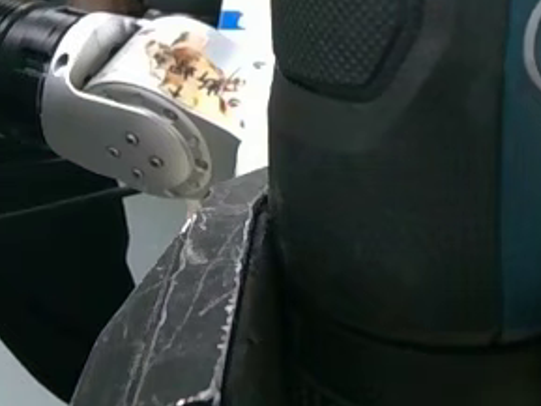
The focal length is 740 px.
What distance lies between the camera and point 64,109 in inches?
10.55

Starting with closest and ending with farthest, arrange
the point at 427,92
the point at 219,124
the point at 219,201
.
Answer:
the point at 427,92
the point at 219,201
the point at 219,124

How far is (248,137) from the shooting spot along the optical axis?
0.252m

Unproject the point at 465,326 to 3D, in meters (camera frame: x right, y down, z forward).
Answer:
(0.019, 0.012, 0.071)

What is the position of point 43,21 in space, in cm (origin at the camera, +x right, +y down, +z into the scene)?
(-8.2, -6.6, 27.8)

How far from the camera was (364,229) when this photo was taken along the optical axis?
2.75 inches

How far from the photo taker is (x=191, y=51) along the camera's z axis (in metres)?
0.254

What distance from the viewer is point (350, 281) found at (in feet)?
0.242

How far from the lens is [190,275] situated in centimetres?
7.4

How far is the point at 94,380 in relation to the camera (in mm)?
67

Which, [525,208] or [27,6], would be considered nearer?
[525,208]

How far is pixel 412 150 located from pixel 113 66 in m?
0.211

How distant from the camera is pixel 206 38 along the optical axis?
26.0 centimetres

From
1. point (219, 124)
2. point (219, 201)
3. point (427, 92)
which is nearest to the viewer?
point (427, 92)

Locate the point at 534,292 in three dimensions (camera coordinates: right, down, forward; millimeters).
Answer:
(26, 9, 71)

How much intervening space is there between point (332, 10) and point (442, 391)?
40 mm

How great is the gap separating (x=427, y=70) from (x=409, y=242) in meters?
0.017

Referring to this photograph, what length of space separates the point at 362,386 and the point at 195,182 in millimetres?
193

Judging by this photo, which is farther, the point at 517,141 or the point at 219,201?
the point at 219,201

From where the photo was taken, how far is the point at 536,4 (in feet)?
0.190

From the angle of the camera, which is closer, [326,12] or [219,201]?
[326,12]
